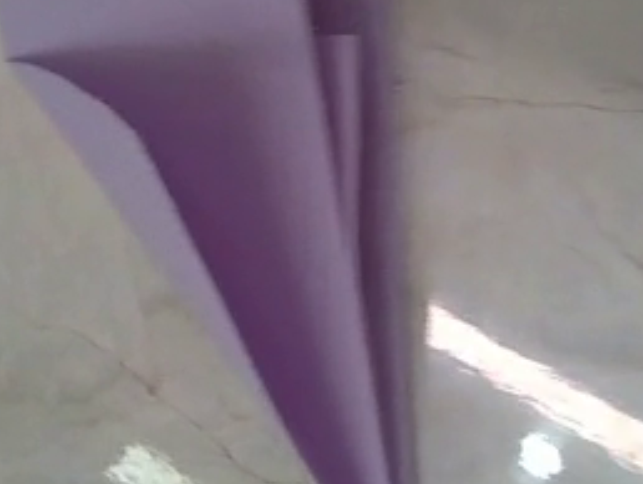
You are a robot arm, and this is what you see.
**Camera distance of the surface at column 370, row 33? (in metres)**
That's 0.163 m.

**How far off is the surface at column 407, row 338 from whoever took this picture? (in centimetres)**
About 17.1 cm from the camera.

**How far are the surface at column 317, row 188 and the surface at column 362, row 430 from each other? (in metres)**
The distance is about 0.044 m.

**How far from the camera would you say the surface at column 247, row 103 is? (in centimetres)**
Its depth is about 17.5 cm.

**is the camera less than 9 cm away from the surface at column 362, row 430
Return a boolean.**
False

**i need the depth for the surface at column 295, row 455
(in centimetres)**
The surface at column 295, row 455 sits about 19.2 cm away.

